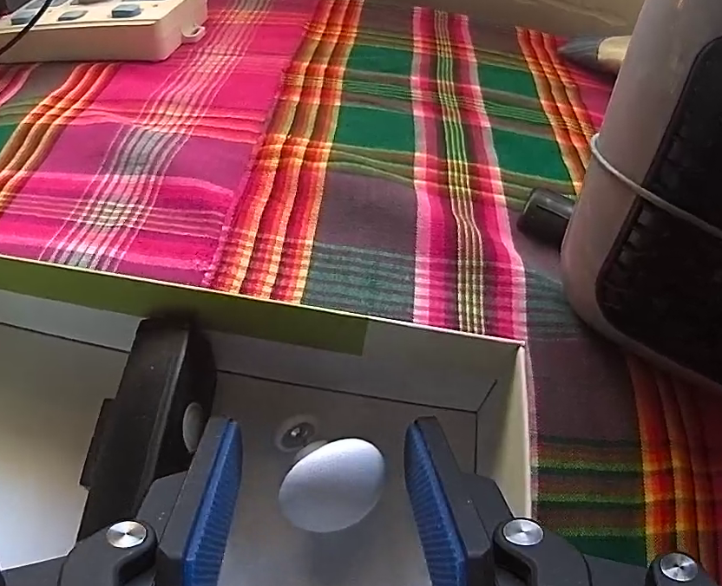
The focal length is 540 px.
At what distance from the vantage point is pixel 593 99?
293 millimetres

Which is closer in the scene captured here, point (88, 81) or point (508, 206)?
point (508, 206)

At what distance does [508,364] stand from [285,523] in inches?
2.65

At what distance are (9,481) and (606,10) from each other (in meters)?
0.499

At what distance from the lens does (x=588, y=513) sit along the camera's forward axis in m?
0.132

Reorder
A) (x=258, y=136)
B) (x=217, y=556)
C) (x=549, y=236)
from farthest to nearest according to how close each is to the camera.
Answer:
(x=258, y=136) → (x=549, y=236) → (x=217, y=556)

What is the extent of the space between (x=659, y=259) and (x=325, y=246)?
110 mm

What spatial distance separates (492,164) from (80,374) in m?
0.188

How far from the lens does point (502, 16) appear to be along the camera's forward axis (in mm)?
404

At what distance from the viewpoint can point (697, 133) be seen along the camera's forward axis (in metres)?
0.108

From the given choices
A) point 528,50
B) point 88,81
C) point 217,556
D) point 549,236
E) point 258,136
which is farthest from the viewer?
point 528,50

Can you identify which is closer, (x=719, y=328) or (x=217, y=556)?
(x=217, y=556)

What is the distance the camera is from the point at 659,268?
0.135 meters

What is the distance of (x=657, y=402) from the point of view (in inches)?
6.17

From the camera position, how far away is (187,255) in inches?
6.99

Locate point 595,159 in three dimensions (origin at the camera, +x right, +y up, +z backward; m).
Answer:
(0.069, 0.039, -0.143)

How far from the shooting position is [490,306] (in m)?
0.176

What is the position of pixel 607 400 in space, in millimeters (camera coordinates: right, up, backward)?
(79, -34, -156)

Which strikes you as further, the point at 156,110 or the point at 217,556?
the point at 156,110

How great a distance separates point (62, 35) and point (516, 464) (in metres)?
0.324

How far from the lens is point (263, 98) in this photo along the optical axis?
25.0 centimetres

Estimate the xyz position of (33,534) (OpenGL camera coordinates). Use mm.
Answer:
(-84, -63, -109)

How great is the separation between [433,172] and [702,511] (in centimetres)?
16.8
